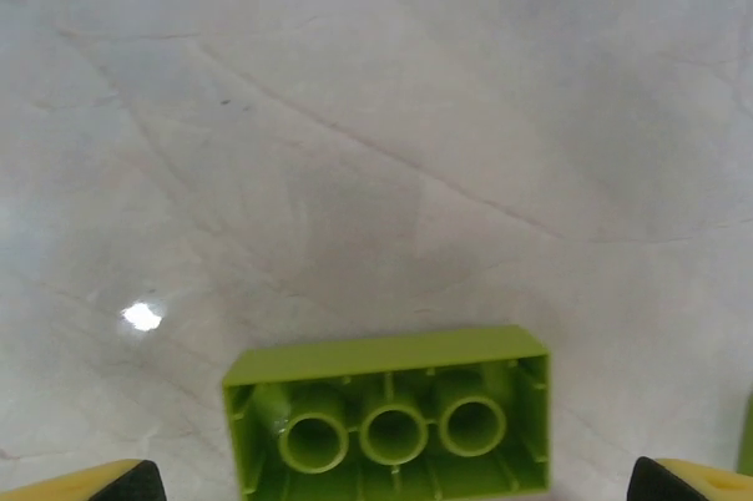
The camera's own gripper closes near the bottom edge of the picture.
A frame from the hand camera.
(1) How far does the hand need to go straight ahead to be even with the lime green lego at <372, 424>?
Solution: approx. 1.6 cm
